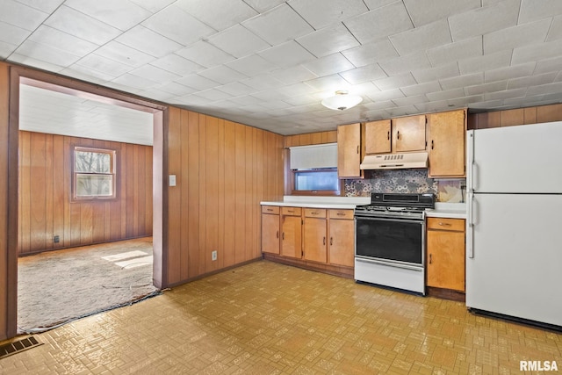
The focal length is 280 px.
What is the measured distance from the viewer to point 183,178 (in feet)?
12.0

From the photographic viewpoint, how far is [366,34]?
6.15ft

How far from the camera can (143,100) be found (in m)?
3.19

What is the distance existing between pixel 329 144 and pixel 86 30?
364cm

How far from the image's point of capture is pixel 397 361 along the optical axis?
80.4 inches

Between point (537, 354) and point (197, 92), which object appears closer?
point (537, 354)

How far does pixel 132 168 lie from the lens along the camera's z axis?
21.7 ft

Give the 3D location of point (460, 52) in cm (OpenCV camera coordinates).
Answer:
(133, -100, 210)

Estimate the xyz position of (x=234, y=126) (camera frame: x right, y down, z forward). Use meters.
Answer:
(-0.71, -0.95, 4.39)

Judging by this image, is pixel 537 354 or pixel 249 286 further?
pixel 249 286

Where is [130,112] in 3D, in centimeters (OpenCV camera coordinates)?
(-212, -105, 399)

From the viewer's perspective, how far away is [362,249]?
369cm

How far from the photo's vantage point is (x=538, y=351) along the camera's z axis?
2154 millimetres

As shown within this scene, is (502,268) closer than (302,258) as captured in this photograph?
Yes

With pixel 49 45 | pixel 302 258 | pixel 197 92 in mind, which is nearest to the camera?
pixel 49 45

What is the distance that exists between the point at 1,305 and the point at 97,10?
7.91 feet

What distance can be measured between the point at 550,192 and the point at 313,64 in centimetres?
235

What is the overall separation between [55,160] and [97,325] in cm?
431

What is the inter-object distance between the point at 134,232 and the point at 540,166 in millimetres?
7212

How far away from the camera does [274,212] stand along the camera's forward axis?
15.3ft

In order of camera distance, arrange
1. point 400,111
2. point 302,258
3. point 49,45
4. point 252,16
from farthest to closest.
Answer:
point 302,258 > point 400,111 > point 49,45 > point 252,16

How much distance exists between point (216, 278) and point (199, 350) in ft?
5.56

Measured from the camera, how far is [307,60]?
88.7 inches
